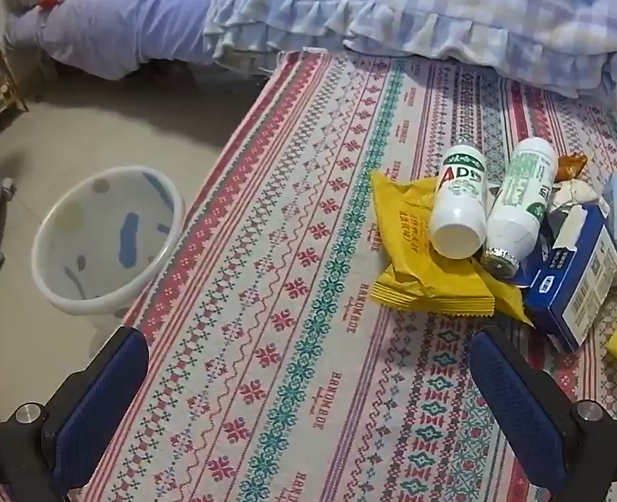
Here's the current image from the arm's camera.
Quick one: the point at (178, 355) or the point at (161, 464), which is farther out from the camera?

The point at (178, 355) lies farther out.

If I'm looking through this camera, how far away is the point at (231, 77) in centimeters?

Somewhere near 100.1 centimetres.

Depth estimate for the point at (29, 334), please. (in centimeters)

63.0 centimetres, roughly.

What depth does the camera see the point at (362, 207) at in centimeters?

33.0 centimetres or so.

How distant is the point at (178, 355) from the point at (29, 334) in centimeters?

Around 61.5 centimetres.

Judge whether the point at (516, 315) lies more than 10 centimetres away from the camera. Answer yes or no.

yes

